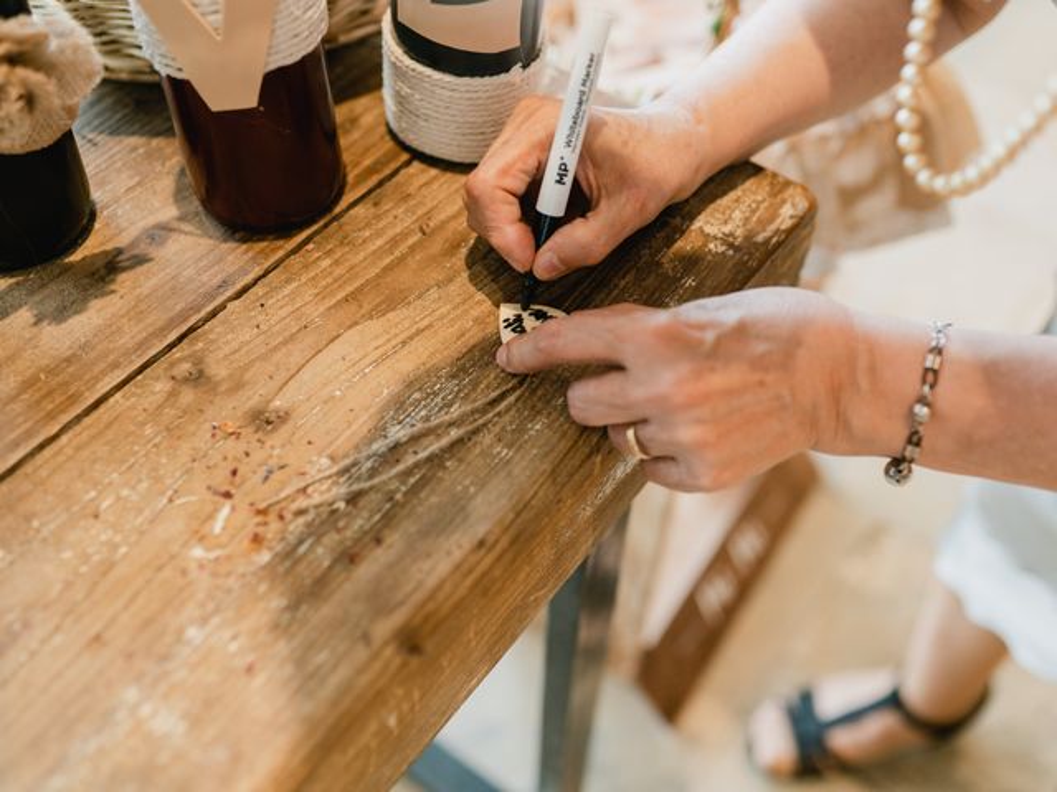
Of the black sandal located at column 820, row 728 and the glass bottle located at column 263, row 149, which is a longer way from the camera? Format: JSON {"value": "black sandal"}
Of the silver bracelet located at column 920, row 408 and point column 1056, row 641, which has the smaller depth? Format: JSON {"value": "silver bracelet located at column 920, row 408"}
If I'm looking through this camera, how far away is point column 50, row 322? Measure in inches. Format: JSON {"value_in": 27.2}
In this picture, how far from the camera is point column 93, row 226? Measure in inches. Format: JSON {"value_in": 28.7}
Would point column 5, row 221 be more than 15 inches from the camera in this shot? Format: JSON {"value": true}
